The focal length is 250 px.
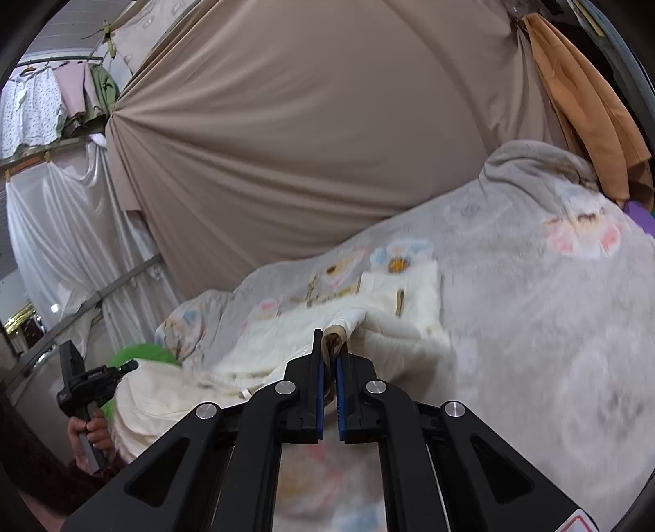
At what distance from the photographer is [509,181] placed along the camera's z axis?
1.628 feet

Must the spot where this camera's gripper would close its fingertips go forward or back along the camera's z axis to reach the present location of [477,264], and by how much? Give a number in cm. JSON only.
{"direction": "forward", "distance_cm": 31.3}

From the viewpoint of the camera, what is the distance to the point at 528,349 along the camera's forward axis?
237mm

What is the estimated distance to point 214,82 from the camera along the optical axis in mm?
565

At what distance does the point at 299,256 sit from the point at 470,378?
78.0 centimetres

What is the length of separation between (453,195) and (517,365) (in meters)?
0.578

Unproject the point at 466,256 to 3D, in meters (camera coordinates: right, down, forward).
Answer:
(0.289, -0.037, 0.481)

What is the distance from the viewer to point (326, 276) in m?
0.753

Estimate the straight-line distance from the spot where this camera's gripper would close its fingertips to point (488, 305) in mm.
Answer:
335

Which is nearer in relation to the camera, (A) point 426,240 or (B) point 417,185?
(A) point 426,240

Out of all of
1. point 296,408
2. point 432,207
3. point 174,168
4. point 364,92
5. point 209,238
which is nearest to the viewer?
point 296,408

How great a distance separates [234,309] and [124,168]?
32.01 inches

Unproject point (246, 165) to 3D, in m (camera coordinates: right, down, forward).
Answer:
(-0.272, -0.352, 0.738)

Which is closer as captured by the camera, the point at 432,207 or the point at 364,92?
the point at 364,92

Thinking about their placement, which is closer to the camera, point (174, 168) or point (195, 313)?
point (174, 168)

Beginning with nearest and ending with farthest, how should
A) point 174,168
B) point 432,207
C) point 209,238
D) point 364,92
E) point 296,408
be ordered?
point 296,408 < point 364,92 < point 432,207 < point 174,168 < point 209,238

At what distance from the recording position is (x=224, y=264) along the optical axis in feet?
3.359

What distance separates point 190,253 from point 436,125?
3.515 ft

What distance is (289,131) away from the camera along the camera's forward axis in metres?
0.650

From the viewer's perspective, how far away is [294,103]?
599 mm

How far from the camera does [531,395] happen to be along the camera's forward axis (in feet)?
0.616

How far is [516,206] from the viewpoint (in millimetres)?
463

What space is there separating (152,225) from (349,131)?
2.954 ft

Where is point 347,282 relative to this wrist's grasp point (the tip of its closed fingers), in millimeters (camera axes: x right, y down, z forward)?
(47, -14, 556)

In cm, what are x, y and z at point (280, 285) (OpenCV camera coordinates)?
(-17.8, 4.3, 89.4)

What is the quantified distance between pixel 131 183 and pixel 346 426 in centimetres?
122.4

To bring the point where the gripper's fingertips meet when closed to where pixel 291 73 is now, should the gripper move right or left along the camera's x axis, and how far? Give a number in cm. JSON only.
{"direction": "left", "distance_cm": 10.9}
